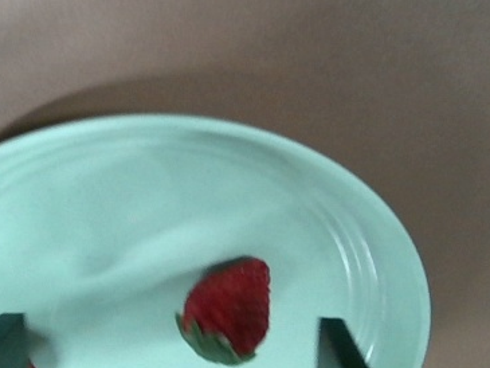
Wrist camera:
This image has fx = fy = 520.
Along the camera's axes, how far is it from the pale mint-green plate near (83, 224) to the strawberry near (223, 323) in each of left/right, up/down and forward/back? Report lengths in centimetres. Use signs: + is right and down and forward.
4.7, 3.6, 1.0

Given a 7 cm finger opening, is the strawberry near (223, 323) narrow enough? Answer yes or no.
yes

